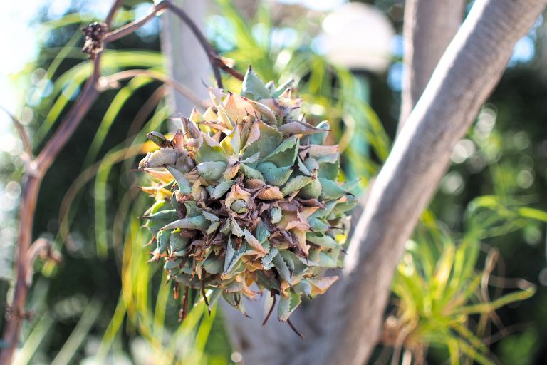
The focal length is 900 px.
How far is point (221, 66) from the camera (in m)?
0.647
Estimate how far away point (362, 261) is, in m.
0.767
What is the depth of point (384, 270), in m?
0.769
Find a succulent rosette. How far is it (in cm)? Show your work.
Location: (248, 198)
Edge pixels: (248, 70), (282, 320)
Span in the image = √((282 - 248)² + (320 - 70)²) = 252 px
True span ≈ 16.0 cm
Depth = focal length · true span / span in the image = 900 · 16.0 / 252 = 57.1 cm
